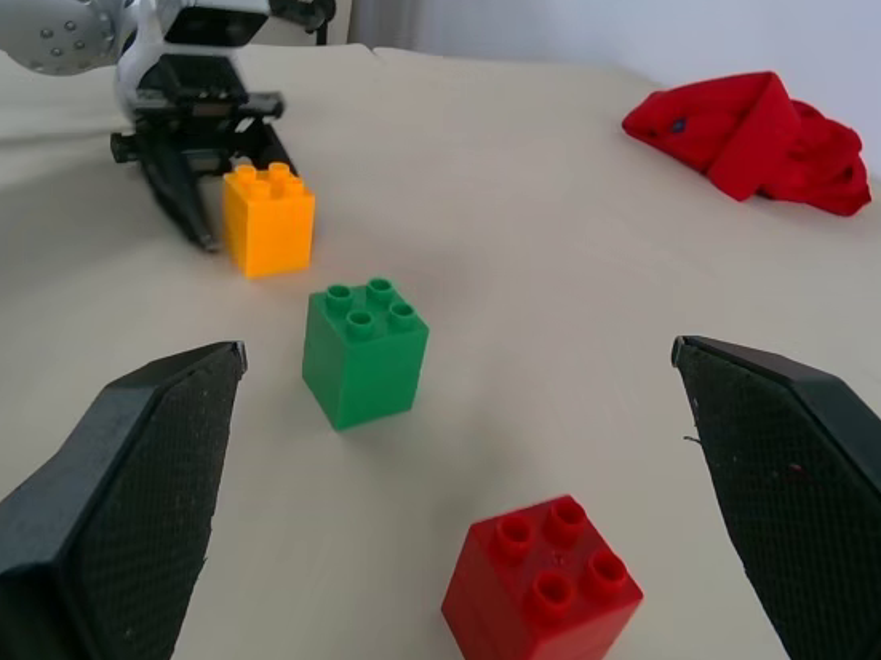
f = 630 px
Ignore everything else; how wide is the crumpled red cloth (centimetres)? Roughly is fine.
Approx. 9 cm.

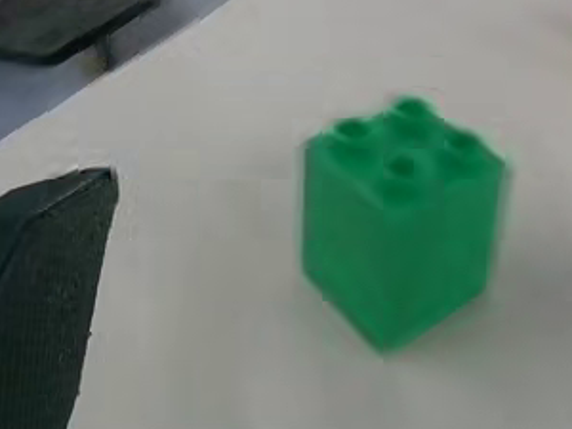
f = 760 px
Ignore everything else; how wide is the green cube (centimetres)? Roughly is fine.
Approx. 5 cm.

